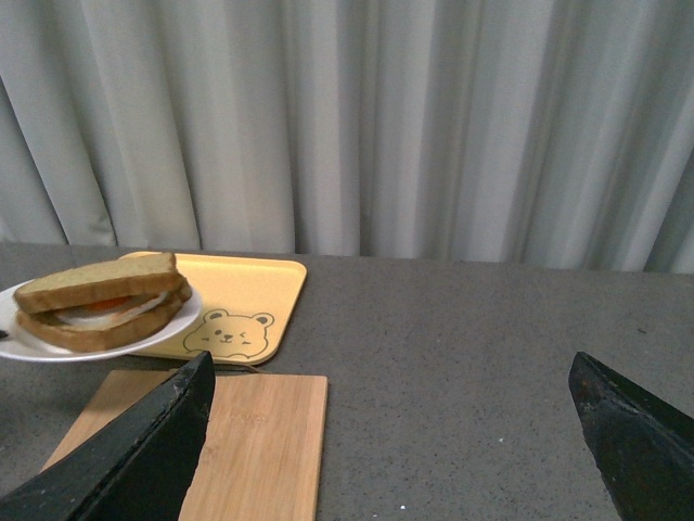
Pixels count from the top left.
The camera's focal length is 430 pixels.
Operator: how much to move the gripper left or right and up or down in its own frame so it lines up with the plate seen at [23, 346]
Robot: 29.6 cm left and 18.2 cm down.
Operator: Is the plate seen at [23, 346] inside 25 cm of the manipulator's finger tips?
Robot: No.
